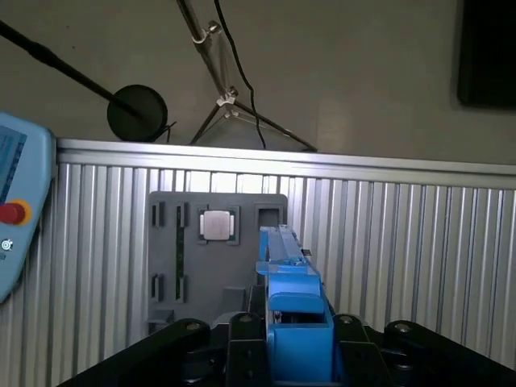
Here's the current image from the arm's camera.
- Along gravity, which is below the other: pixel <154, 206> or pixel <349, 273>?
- Pixel <349, 273>.
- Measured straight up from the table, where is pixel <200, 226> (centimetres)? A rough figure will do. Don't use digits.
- Two centimetres.
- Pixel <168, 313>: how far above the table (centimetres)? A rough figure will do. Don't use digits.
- Two centimetres.
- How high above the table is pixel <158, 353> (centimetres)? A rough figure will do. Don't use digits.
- Thirty-nine centimetres.
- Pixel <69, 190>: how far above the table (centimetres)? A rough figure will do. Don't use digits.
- Zero centimetres.
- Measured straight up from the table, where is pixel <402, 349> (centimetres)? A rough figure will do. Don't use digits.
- Thirty-eight centimetres.
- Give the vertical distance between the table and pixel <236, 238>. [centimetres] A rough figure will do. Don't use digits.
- Two centimetres.
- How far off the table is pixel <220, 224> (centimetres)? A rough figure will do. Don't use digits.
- Two centimetres.
